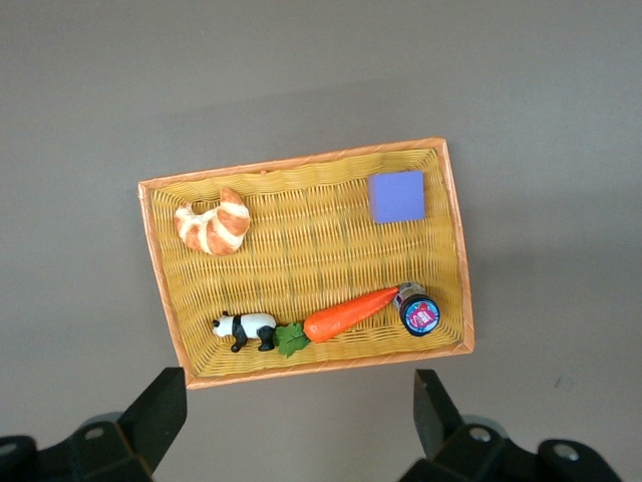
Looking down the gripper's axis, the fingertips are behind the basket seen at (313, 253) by 15 inches.
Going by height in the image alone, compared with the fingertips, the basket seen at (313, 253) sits higher.
